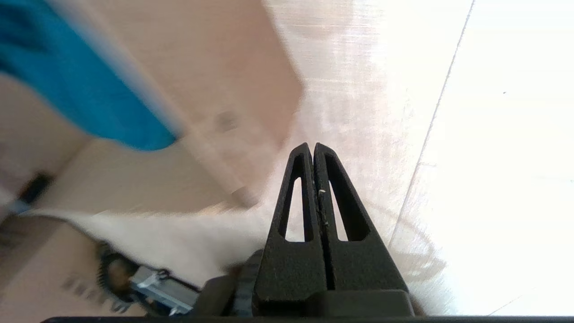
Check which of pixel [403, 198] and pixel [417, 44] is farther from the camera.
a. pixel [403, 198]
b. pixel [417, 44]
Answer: a
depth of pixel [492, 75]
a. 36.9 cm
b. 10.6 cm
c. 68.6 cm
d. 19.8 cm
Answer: d
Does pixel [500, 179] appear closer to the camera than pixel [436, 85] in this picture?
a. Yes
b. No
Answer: b
